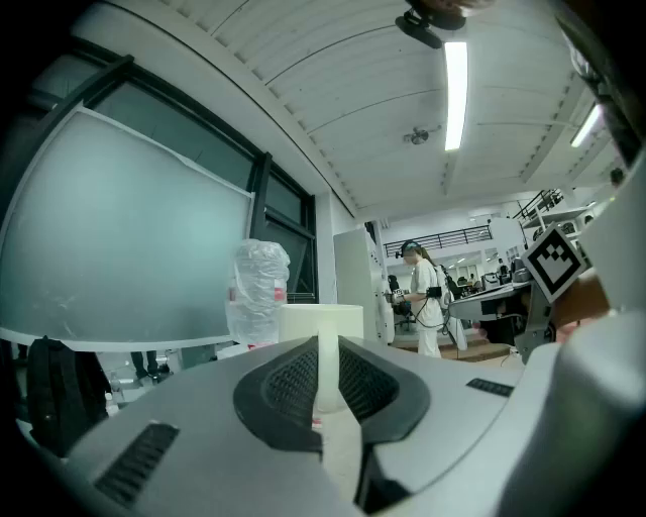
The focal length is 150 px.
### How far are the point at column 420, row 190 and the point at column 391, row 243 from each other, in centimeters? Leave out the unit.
400

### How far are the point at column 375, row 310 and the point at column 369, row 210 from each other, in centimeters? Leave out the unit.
227

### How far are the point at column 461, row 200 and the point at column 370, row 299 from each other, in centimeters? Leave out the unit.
282

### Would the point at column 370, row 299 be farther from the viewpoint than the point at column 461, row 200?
No

